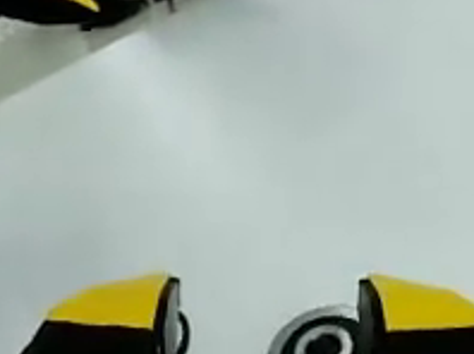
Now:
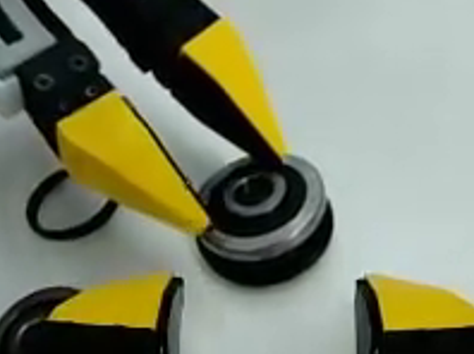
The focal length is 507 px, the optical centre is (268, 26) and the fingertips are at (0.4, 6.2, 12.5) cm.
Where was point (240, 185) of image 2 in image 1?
[309, 340]
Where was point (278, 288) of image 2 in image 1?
out of view
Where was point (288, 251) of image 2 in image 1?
out of view
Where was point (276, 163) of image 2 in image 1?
[335, 320]
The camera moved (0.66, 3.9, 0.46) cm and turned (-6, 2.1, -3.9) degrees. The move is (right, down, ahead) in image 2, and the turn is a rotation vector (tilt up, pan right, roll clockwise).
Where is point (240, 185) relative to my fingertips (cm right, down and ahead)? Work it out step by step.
Same point in image 1: (309, 340)
Lens distortion: too large to triangulate
Depth ≈ 15.1 cm
Right of the camera ≈ -0.9 cm
Down from the camera ≈ 4.9 cm
From the fingertips = (right, down, depth) - fingertips = (-0.9, 4.9, 15.1) - (0.4, 6.2, 12.5) = (-1.3, -1.3, 2.6) cm
If I closed now, would that point be between the fingertips? no
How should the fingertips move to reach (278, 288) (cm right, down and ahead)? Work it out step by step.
Same point in image 1: out of view, so can't triangulate
Depth ≈ 13.6 cm
Right of the camera ≈ 0.3 cm
Down from the camera ≈ 7.7 cm
From the fingertips = (right, down, depth) - fingertips = (0.3, 7.7, 13.6) - (0.4, 6.2, 12.5) = (-0.1, 1.5, 1.1) cm
If I closed now, would that point be between the fingertips? maybe
